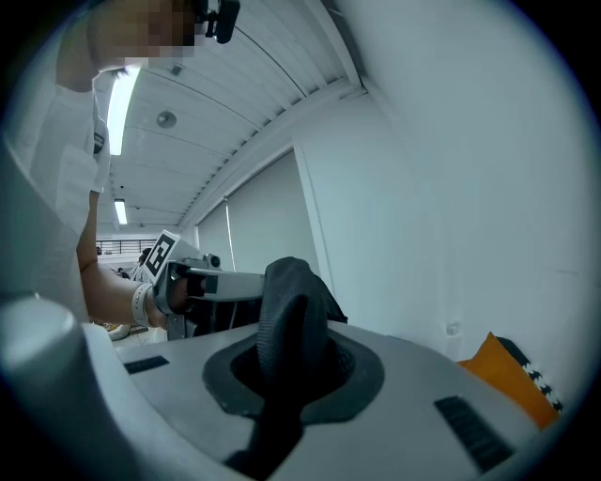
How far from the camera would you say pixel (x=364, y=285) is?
Roughly 1.061m from the viewpoint.
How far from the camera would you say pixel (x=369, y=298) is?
Roughly 1.038m from the viewpoint.
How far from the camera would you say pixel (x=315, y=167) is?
Roughly 1.289m from the viewpoint.
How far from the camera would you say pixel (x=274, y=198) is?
Roughly 1.663m from the viewpoint.
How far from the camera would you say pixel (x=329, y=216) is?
Roughly 1.228m from the viewpoint.
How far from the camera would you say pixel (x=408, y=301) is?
Roughly 0.868m from the viewpoint.
